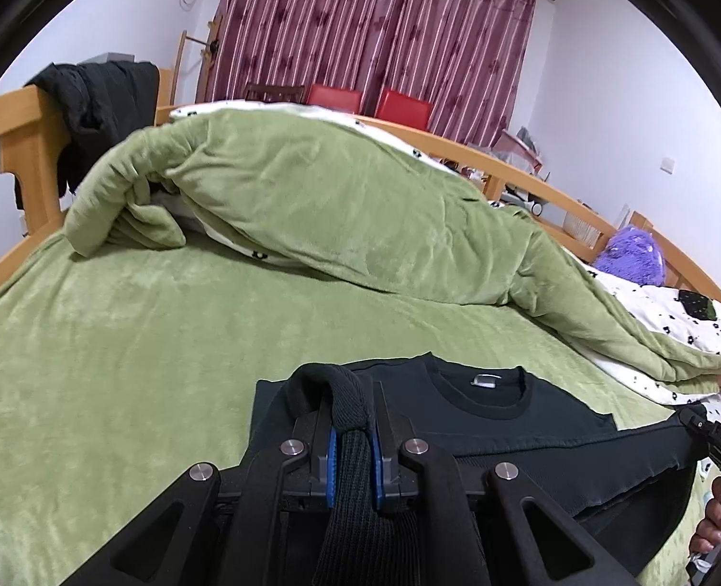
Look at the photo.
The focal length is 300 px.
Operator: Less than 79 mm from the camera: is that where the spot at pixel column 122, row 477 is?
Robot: no
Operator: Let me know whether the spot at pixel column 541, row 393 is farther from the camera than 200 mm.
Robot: yes
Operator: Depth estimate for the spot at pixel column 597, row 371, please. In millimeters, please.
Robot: 456
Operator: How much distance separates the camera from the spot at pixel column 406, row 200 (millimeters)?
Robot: 547
